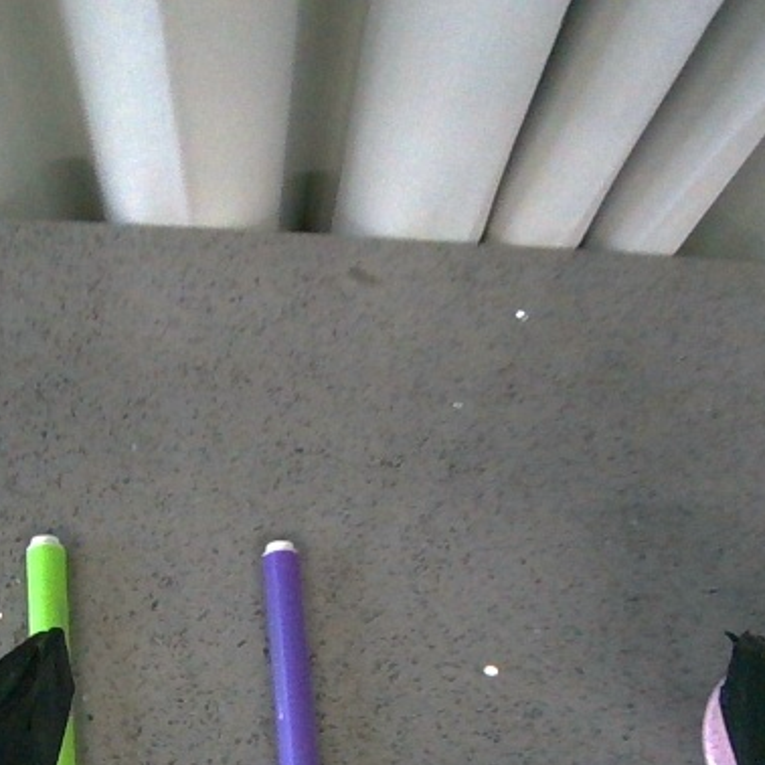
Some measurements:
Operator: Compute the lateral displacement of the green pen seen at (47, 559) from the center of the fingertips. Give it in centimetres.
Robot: 11.9 cm left
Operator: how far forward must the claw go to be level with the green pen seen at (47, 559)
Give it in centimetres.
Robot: 19.8 cm
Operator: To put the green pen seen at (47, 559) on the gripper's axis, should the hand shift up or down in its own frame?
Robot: down
